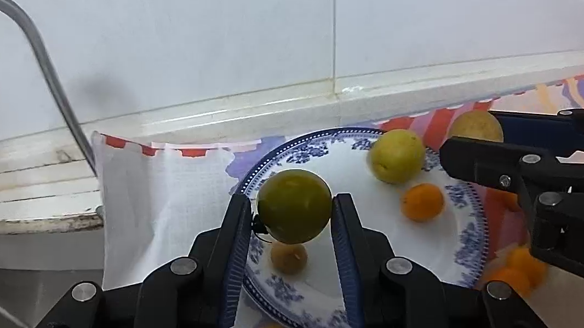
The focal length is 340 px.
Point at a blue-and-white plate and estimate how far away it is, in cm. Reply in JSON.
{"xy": [321, 286], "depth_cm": 22.4}
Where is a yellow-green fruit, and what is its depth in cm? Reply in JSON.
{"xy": [395, 157], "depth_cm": 27.5}
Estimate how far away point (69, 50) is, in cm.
25.9
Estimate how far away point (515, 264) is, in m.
0.193
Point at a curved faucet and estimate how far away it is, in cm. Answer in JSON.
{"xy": [37, 53], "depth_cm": 16.4}
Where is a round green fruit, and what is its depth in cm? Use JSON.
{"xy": [295, 205], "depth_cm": 11.1}
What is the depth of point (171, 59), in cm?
29.1
